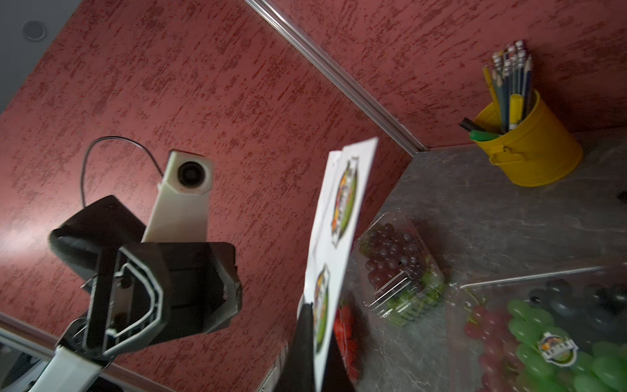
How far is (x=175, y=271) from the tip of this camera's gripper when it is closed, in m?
0.134

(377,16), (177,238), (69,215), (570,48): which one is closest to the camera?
(177,238)

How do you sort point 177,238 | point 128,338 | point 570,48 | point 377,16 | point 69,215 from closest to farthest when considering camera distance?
point 128,338 < point 177,238 < point 570,48 < point 377,16 < point 69,215

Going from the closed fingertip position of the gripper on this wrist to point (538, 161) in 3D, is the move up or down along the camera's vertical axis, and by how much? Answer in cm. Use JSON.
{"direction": "up", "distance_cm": 9.3}

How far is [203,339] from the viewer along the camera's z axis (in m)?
0.669

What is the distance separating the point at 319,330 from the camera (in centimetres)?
6.8

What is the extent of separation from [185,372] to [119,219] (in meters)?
0.687

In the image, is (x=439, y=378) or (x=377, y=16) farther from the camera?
(x=377, y=16)

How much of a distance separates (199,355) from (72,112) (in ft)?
2.336

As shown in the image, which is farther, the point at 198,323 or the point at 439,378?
the point at 439,378

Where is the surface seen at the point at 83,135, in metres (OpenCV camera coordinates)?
(-0.576, -0.133, 0.559)

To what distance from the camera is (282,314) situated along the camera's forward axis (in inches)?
27.89

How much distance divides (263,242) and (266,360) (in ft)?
1.209

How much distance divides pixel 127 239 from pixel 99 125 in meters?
0.536

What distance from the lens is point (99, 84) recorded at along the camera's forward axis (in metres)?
0.555

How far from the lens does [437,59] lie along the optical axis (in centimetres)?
41.4

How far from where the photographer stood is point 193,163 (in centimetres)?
18.7

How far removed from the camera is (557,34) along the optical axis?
10.86 inches

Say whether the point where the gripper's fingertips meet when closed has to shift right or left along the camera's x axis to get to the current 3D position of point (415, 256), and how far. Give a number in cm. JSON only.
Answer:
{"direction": "right", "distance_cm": 18.4}

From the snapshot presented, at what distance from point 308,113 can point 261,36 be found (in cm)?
23.3

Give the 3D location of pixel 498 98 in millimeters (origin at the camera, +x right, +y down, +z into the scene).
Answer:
(287, -132, 334)

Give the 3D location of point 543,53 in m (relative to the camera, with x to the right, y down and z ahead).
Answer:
(0.321, -0.177, 0.301)

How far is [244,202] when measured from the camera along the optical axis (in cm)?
65.2

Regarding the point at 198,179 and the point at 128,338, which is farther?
the point at 198,179

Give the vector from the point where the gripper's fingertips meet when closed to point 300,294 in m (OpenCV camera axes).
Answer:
(-0.029, 0.260, 0.619)

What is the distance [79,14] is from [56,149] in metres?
0.313

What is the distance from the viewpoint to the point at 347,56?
1.899 feet
